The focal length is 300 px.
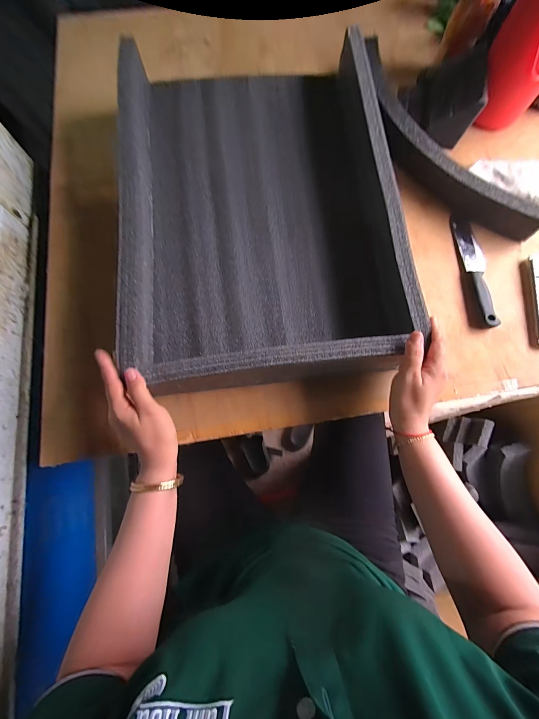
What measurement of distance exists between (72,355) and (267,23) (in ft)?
2.75

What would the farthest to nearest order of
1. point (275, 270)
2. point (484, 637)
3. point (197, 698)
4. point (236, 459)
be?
point (236, 459) → point (275, 270) → point (484, 637) → point (197, 698)

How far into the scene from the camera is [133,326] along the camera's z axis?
38.3 centimetres

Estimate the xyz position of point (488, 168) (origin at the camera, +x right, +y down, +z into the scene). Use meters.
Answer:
(0.410, -0.358, 0.560)

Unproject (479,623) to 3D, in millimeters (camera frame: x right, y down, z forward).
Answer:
(207, 260, 294)

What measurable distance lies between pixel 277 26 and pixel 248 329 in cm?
74.5

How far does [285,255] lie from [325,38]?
56.4 cm

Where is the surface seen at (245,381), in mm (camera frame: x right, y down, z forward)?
(-37, 34, 452)

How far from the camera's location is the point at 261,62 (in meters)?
0.65

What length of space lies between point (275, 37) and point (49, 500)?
1036mm

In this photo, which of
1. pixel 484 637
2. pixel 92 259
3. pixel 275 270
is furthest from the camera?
pixel 92 259

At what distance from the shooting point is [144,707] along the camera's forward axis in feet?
0.58

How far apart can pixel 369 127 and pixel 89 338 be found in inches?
22.21

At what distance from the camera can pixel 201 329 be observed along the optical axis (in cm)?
45.6

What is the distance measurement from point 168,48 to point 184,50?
1.25 inches

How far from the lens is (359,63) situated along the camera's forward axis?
19.35 inches

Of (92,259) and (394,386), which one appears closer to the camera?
(394,386)

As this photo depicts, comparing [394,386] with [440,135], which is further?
[440,135]

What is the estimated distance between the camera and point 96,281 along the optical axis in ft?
1.75

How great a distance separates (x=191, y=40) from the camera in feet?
2.17

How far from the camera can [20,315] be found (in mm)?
514

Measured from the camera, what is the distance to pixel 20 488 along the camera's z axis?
442mm
